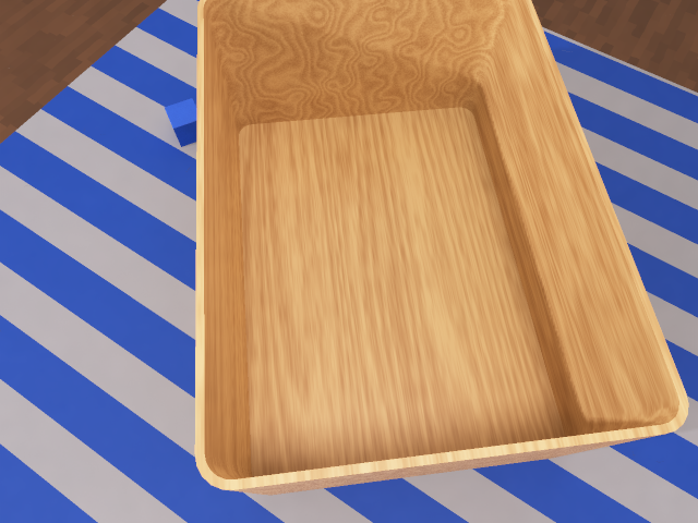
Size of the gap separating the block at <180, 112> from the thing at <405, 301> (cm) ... 1.8
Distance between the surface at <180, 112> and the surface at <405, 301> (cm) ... 19.4
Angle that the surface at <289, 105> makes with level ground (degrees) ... 90
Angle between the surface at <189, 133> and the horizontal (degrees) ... 90
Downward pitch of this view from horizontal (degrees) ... 65
